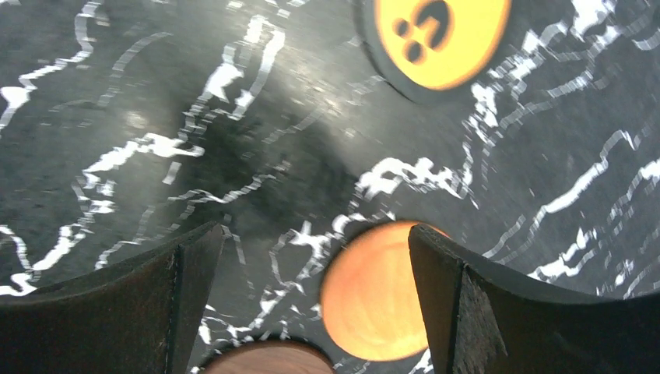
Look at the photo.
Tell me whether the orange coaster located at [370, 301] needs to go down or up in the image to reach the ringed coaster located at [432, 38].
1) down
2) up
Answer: 2)
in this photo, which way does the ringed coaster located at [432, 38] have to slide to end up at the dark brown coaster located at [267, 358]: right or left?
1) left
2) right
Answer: 1)
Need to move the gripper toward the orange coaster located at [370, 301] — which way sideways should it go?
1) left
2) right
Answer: 2)
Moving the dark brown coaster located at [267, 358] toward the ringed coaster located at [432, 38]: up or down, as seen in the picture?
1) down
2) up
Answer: 2)
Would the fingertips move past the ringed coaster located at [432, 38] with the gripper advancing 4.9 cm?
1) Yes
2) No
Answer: 2)
